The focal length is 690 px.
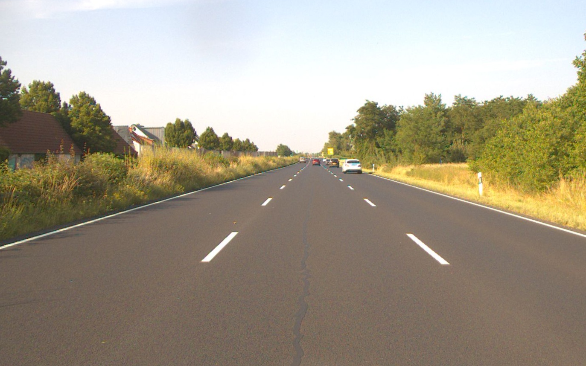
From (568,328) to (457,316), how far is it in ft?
3.37

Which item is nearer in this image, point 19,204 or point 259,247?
point 259,247

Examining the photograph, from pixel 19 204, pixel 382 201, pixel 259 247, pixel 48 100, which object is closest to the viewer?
pixel 259 247

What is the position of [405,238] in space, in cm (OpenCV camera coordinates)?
(215, 100, 1309)

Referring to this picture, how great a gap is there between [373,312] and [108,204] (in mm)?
13707

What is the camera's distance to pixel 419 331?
6.18 m

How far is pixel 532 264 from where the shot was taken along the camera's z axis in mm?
9994

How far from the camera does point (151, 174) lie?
28.5 m

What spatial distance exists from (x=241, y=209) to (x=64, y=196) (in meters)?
4.98

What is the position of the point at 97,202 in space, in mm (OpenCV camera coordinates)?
(-5288, 490, 19066)

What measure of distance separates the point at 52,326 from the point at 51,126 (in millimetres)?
70194

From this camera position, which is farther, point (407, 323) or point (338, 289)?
point (338, 289)

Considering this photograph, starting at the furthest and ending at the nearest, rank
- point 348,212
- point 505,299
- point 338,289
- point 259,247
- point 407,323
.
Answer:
point 348,212 → point 259,247 → point 338,289 → point 505,299 → point 407,323

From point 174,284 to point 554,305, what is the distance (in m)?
4.38

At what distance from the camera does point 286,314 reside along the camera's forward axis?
268 inches

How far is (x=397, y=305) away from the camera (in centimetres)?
714

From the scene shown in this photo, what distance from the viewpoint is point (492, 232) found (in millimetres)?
14345

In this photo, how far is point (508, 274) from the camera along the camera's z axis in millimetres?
9089

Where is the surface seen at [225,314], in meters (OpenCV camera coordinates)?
(-0.66, 1.22, 6.84)

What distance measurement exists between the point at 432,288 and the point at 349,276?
1267 mm

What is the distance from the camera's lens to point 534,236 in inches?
532

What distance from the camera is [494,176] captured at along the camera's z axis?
136 ft

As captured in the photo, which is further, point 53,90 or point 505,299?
point 53,90
